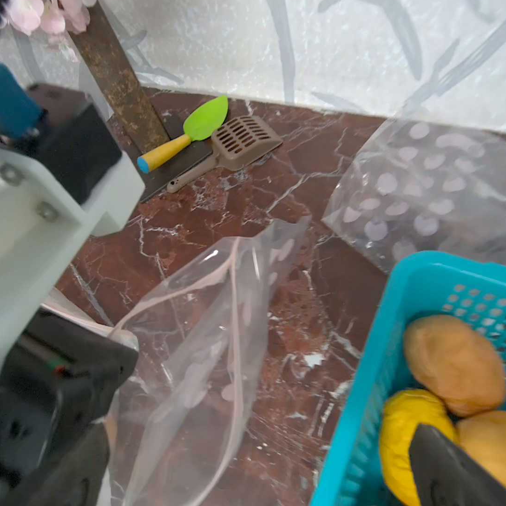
In a left-to-right mirrored copy of this picture, which half holds the yellow potato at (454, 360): right or left?
[A] right
[B] left
B
If you cut the picture in two and binned the half with the yellow potato, which half, right or left, did you bin?
[A] right
[B] left
A
